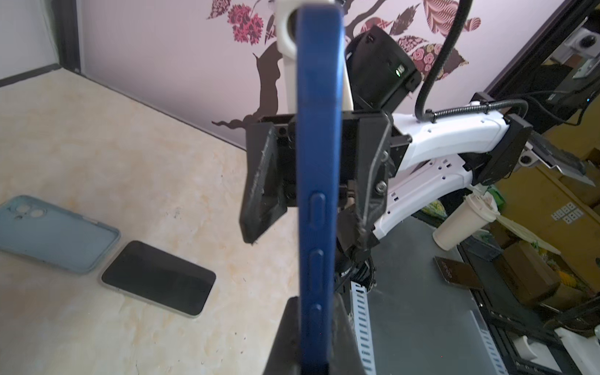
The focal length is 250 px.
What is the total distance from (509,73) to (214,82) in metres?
0.772

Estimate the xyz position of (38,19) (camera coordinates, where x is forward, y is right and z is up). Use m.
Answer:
(0.564, -0.599, 0.361)

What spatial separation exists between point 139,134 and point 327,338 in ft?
2.191

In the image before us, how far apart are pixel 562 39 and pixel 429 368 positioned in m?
0.733

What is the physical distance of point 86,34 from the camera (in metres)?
0.632

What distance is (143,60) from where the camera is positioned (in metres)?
0.657

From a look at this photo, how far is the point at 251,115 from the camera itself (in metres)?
0.722

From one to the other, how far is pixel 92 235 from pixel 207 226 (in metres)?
0.172

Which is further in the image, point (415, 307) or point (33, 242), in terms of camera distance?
point (415, 307)

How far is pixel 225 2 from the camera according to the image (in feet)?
1.856

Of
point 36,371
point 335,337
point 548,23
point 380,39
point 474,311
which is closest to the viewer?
point 335,337

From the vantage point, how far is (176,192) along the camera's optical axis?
1.710 feet

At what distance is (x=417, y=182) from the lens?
0.441 meters

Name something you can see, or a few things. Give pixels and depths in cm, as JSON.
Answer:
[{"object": "black-screened phone", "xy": [157, 278], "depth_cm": 39.5}, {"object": "empty light blue case", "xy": [43, 231], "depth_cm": 37.6}]

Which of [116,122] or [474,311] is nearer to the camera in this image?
[116,122]

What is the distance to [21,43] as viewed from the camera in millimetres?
551

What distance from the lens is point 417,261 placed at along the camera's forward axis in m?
0.715

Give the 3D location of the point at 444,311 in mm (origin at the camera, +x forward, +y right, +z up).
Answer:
(626, 365, -291)
